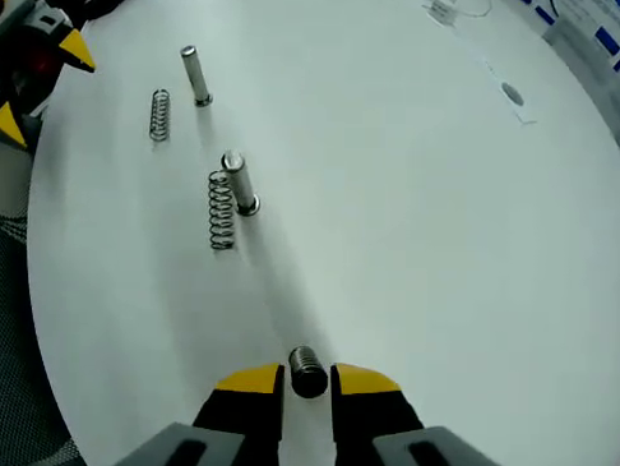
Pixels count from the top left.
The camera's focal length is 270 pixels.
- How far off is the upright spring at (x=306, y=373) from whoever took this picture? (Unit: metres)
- Its depth is about 0.111 m.
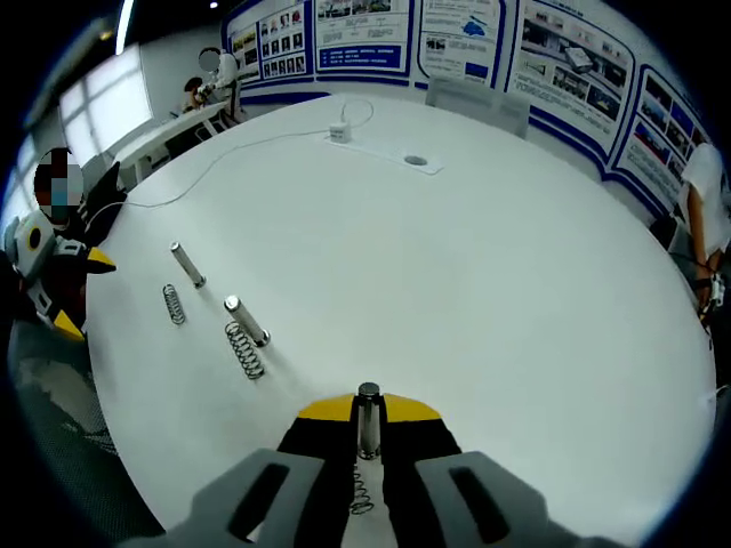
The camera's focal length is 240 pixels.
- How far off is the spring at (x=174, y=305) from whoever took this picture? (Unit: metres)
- Its depth is about 0.190 m.
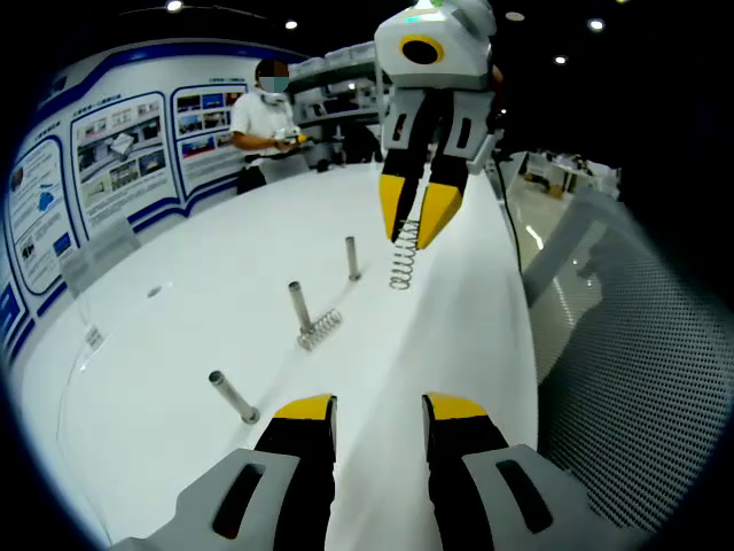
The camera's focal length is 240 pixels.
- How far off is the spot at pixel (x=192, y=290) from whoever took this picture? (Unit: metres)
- Its depth is about 0.329 m.
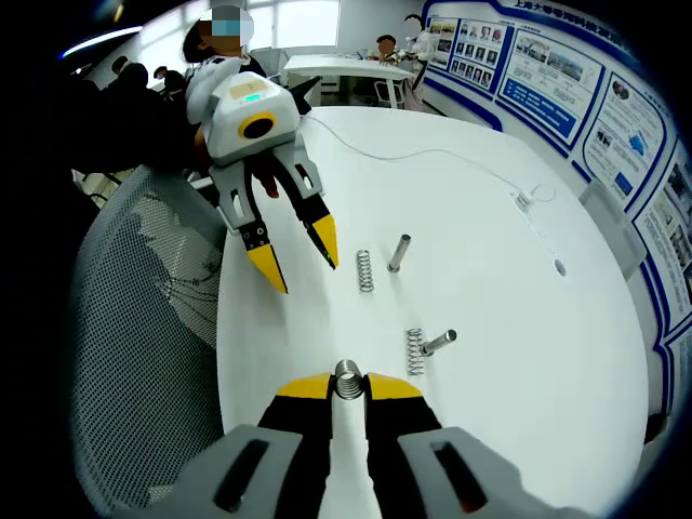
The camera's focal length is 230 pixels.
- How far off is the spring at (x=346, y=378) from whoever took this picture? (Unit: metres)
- Its depth is about 0.118 m.
